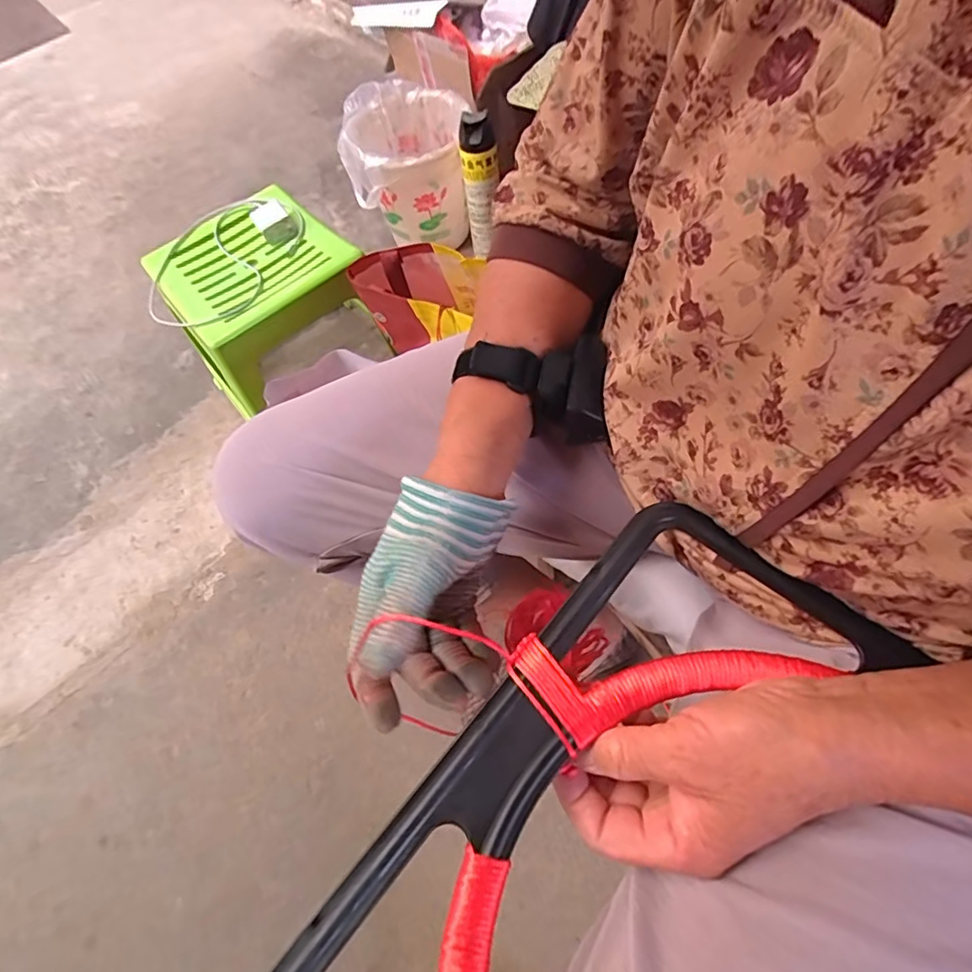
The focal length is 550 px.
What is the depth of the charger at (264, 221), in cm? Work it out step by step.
Edge pixels: (272, 198), (172, 328)
Physical size ≈ 24.5 cm
Apparent size = √((272 − 172)² + (328 − 198)²) = 164 px
Depth = focal length × physical size ÷ apparent size = 550 × 24.5 ÷ 164 = 82.2 cm
